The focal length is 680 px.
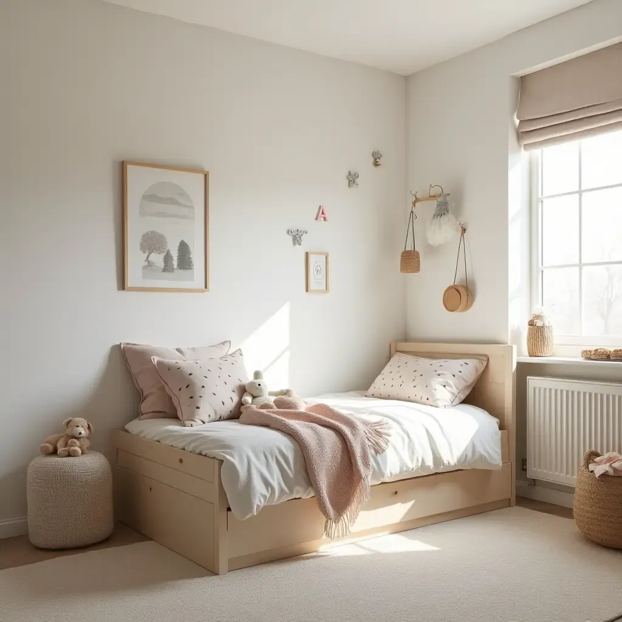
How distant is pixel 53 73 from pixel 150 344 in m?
1.37

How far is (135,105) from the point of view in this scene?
11.2 ft

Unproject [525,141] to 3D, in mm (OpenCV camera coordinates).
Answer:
(1196, -945, 3795)

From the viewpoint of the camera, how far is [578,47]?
136 inches

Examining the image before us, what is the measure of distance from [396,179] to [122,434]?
2380 millimetres

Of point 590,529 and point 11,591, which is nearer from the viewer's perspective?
point 11,591

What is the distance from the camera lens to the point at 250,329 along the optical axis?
3.81 meters

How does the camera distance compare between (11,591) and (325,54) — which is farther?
(325,54)

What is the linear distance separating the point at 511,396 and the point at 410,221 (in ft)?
4.52

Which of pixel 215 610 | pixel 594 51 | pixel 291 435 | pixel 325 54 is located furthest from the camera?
pixel 325 54

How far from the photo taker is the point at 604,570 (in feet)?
8.58

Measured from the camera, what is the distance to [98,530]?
294 cm

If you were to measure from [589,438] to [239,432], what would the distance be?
5.85ft

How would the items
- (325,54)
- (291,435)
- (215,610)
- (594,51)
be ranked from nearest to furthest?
(215,610), (291,435), (594,51), (325,54)

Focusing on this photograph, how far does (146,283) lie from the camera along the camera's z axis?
3.44 m

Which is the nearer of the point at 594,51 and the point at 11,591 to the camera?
the point at 11,591

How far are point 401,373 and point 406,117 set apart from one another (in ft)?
5.75

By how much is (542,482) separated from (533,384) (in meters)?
0.56

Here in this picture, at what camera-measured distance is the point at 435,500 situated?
10.7 ft

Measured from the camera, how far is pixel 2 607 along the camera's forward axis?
229 cm

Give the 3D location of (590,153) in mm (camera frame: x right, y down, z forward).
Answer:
(1489, -841, 3635)

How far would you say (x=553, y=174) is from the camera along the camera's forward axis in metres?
3.82

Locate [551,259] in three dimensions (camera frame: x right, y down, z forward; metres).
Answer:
(1.35, -0.29, 3.82)
